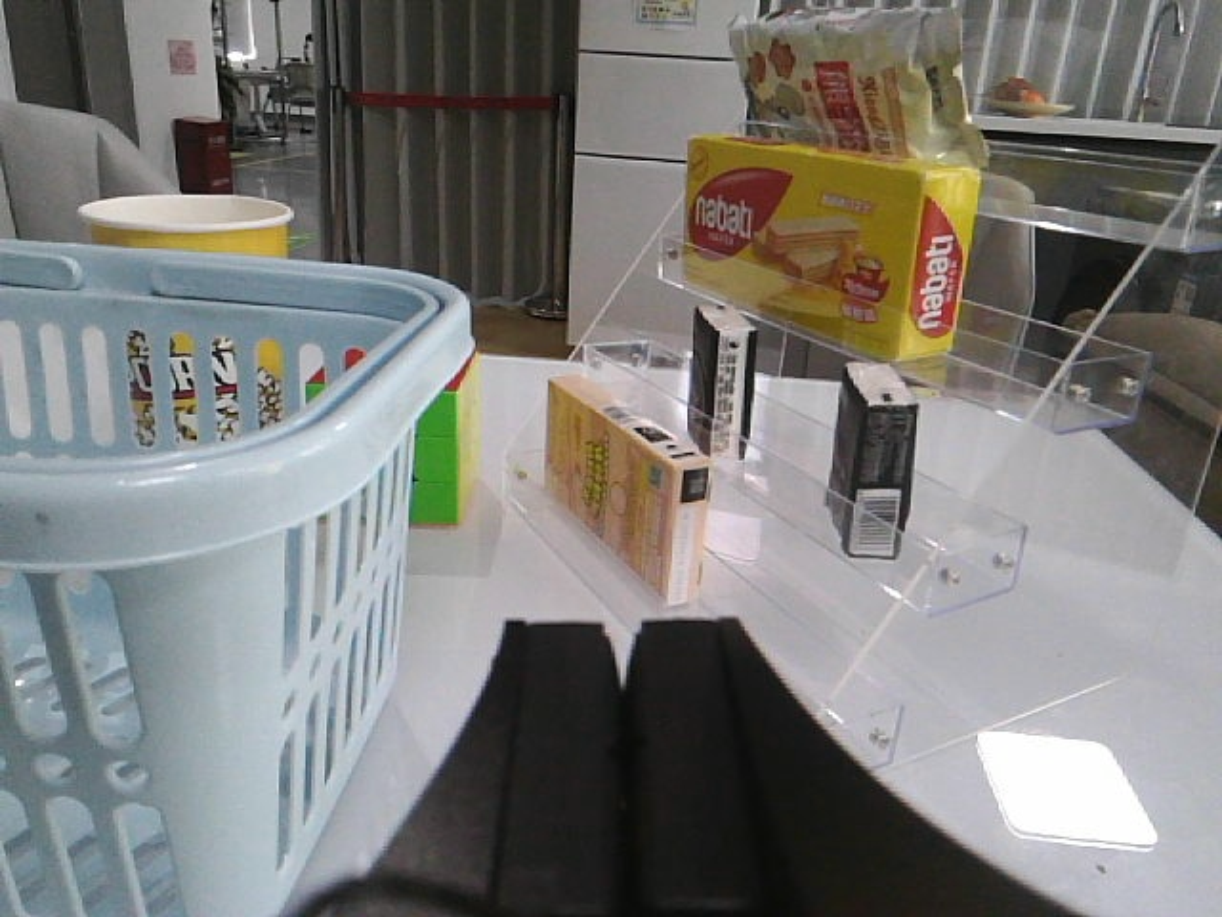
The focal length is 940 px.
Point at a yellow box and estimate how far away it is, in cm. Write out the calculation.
Pixel: (842, 243)
Edges: (812, 329), (836, 153)
Span in pixels = √((836 − 812)² + (329 − 153)²) = 178 px
Physical span ≈ 9.0 cm
Depth = focal length × physical span ÷ span in pixels = 940 × 9.0 ÷ 178 = 47.5 cm
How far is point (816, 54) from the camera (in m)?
0.516
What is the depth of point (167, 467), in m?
0.202
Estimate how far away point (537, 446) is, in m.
0.655
